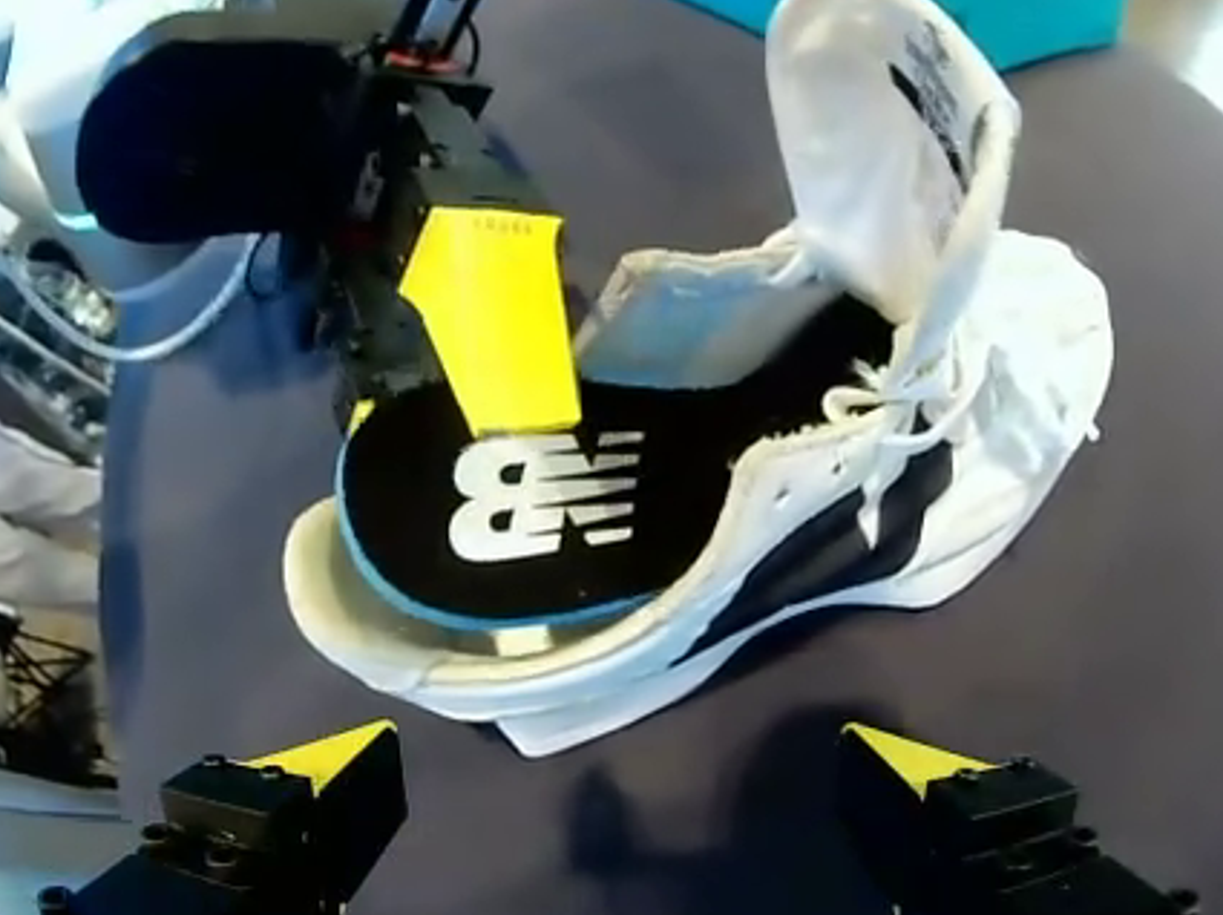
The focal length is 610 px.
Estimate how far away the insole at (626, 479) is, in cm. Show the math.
Real size ~ 4.8 cm
Edges: (607, 384), (650, 592)
Apparent size = sqrt((650 - 607)**2 + (592 - 384)**2) = 212 px
Depth = focal length * real size / apparent size = 610 * 4.8 / 212 = 13.8 cm
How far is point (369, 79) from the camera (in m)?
0.112
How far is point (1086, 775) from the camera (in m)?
0.157
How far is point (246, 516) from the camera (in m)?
0.302
